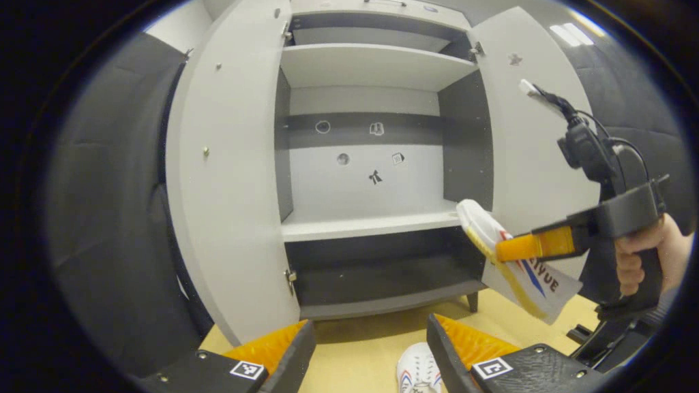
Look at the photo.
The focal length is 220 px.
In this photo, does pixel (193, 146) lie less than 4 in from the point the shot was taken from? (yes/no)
No

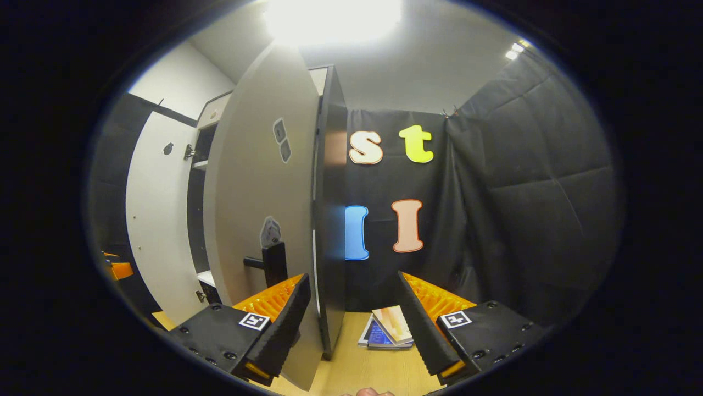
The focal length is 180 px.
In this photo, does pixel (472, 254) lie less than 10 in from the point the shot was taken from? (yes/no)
No

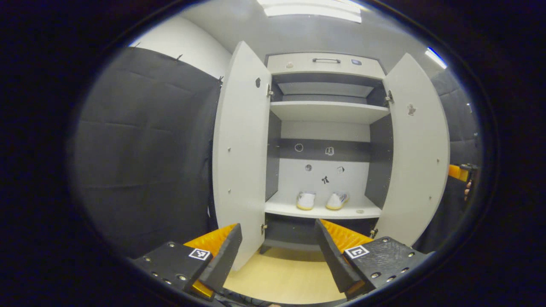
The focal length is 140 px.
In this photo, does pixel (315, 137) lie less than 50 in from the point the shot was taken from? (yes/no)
Yes

